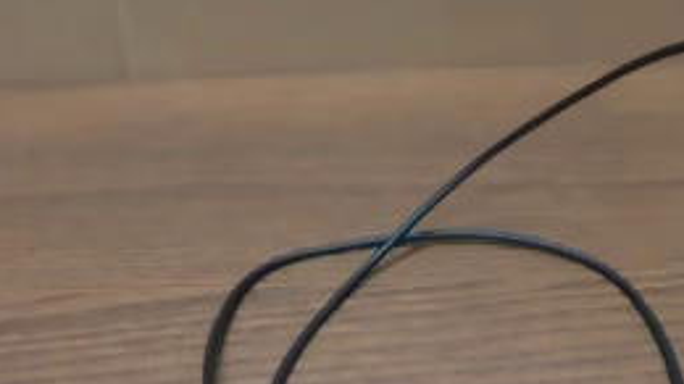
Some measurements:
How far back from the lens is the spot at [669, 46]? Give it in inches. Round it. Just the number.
23
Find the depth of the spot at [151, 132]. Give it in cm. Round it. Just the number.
57
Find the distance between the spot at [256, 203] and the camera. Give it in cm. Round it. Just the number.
49
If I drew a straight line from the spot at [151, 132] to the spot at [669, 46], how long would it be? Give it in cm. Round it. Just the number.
37
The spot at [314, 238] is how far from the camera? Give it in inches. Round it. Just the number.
18
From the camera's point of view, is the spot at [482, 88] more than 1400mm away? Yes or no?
No
